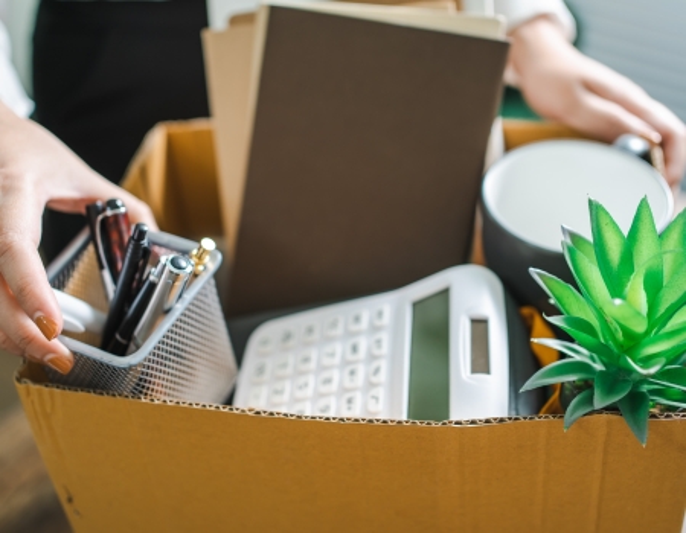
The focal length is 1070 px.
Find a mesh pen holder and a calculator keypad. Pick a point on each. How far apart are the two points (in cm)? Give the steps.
Mesh pen holder: at (168, 347), depth ≈ 50.8 cm
Calculator keypad: at (325, 364), depth ≈ 55.3 cm
Difference across the image ≈ 7.5 cm
Depth difference = 55.3 − 50.8 = 4.5 cm
Straight-line distance = √(difference across the image² + depth difference²) = √(7.5² + 4.5²) = 8.7 cm
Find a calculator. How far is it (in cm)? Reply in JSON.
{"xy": [395, 354], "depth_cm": 53.9}
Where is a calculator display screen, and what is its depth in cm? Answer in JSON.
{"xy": [430, 358], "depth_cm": 52.9}
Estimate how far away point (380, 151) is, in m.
0.615
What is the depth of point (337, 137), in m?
0.617
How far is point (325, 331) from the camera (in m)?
0.574
